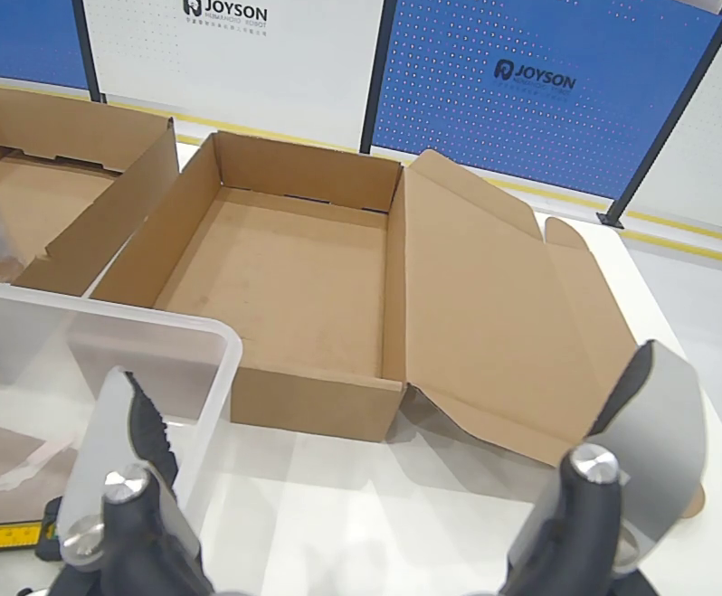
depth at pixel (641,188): 2.4 m
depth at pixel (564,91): 2.2 m
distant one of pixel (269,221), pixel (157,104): Pixel (157,104)
